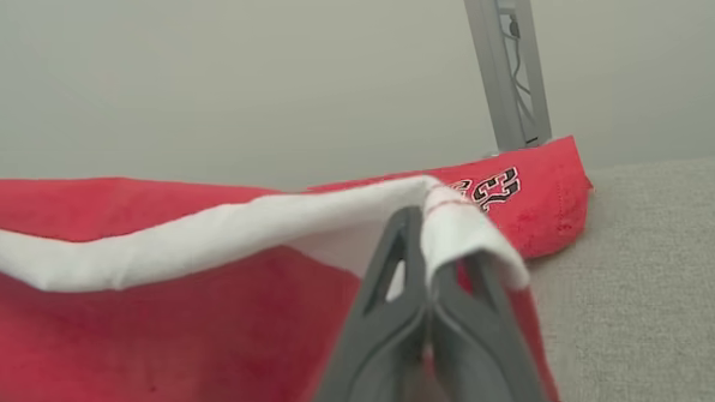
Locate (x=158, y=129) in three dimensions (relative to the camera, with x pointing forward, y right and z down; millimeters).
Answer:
(903, -289, -107)

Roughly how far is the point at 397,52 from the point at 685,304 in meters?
0.520

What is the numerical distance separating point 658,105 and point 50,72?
2.776 feet

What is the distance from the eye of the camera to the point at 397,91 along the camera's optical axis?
2.433ft

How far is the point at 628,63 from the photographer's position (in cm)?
63.5

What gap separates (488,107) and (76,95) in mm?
617

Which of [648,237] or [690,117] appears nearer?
[648,237]

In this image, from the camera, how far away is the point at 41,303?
224 mm

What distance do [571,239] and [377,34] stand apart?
45.9 cm

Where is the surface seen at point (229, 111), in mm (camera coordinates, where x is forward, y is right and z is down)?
(844, -176, -126)

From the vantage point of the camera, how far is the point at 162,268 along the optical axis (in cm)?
16.5

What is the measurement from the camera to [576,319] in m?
0.270

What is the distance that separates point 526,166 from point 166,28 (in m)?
0.619

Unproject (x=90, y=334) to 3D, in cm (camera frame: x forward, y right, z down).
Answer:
(22.1, -9.3, 4.7)

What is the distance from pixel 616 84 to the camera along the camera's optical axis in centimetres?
65.2

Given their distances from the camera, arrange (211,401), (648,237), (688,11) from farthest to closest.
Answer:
1. (688,11)
2. (648,237)
3. (211,401)

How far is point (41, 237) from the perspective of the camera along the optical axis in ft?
0.640

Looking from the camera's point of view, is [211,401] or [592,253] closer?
[211,401]

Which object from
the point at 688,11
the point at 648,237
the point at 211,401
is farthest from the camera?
the point at 688,11

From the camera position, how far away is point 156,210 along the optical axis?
0.184 m

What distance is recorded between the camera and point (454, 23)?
67.3 cm

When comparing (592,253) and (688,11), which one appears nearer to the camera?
(592,253)

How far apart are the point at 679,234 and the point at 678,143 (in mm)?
422
